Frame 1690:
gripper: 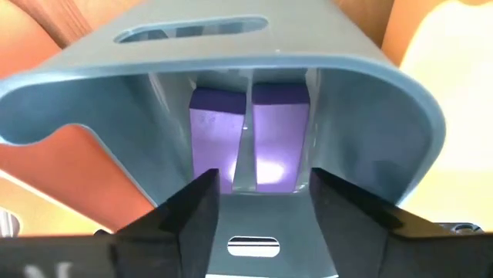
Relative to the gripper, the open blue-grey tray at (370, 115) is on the right.
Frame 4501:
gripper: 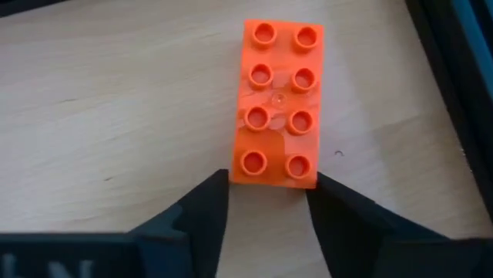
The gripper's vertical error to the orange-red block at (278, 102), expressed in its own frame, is 36 millimeters up.
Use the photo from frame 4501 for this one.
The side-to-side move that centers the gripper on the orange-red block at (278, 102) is 1 millimeter to the right.
